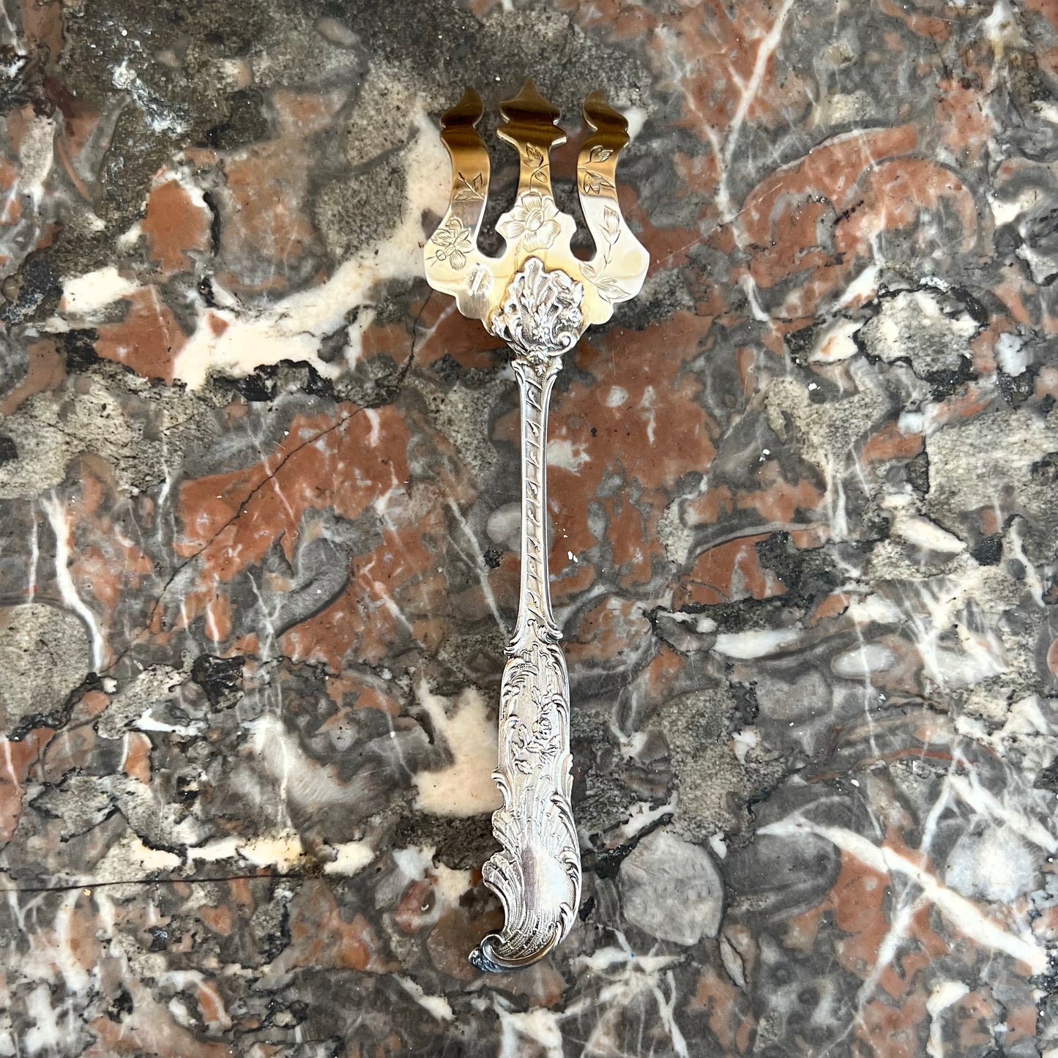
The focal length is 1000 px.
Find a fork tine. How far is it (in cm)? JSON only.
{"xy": [531, 137], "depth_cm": 17.8}
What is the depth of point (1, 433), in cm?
18.1
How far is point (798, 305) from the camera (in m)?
0.188
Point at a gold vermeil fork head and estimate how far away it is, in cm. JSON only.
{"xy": [534, 228], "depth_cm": 17.8}
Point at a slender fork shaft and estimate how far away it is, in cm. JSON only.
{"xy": [534, 731], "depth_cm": 17.1}
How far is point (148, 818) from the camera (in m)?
0.180
